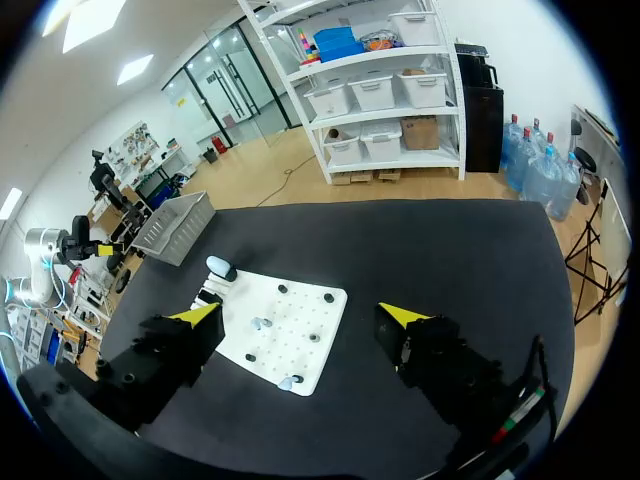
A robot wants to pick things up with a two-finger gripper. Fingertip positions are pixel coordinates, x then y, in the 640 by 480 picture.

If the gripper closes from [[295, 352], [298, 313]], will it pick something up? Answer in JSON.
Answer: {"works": false, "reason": "misses"}

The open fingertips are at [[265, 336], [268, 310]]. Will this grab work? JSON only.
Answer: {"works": true}

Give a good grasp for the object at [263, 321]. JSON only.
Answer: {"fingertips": [[262, 313], [264, 334]]}

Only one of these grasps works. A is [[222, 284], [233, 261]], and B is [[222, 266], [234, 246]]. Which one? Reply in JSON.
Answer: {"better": "A", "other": "finger_hits_object"}

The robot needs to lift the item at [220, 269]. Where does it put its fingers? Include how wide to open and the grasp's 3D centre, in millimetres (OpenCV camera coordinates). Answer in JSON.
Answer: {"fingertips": [[218, 282], [229, 261]], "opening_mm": 48, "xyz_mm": [-157, 72, 375]}

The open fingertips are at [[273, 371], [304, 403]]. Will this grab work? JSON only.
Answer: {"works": true}

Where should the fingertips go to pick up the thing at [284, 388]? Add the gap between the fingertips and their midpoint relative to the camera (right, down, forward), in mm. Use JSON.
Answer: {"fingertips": [[287, 360], [297, 406]], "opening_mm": 66, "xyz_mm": [-19, 188, 217]}

